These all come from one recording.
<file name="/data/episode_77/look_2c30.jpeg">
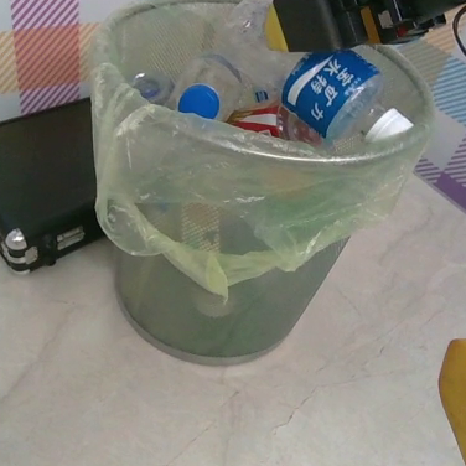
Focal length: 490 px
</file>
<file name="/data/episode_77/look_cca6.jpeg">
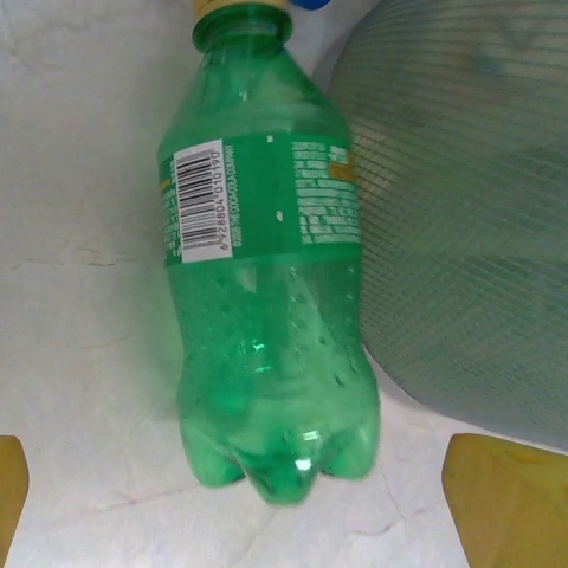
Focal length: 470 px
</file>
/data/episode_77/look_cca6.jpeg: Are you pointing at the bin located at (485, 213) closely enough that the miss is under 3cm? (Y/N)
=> N
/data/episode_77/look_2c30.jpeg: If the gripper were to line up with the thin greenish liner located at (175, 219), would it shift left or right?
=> Left, as far as I can tell.
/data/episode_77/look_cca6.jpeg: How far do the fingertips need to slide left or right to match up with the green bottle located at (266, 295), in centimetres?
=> Close to 0.9cm right.
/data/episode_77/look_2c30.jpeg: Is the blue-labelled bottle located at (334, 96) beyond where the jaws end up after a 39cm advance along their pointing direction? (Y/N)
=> N
